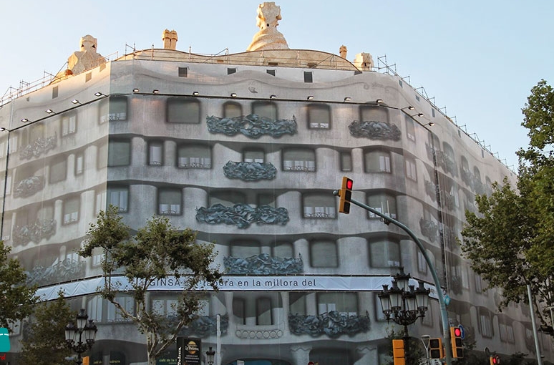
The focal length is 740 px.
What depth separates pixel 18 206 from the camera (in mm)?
50718

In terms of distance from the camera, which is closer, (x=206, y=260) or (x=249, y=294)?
(x=206, y=260)

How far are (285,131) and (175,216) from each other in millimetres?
9434

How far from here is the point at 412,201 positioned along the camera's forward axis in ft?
165

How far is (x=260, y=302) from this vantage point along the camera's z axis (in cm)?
4545

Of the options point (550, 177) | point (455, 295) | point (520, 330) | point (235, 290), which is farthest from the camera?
point (520, 330)

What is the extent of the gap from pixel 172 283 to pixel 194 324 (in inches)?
108

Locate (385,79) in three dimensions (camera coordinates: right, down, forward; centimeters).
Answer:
(760, -720, 5200)

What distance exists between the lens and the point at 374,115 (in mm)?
51057

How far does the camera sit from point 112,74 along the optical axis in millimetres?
49286

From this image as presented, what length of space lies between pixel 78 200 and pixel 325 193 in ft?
52.7

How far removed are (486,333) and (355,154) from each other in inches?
755

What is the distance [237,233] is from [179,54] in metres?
17.1

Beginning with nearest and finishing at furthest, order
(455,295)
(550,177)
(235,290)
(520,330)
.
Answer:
(550,177) < (235,290) < (455,295) < (520,330)

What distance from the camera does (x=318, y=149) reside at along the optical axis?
4952cm

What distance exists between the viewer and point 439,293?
21066mm

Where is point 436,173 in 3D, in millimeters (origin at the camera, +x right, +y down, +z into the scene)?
(11881, -665, 55226)

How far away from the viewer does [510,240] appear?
42.5 metres

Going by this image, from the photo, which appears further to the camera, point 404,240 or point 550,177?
point 404,240

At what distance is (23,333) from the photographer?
1854 inches

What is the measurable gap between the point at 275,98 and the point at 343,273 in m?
12.7

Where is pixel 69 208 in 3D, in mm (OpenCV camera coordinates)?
(-13576, 1706, 48107)
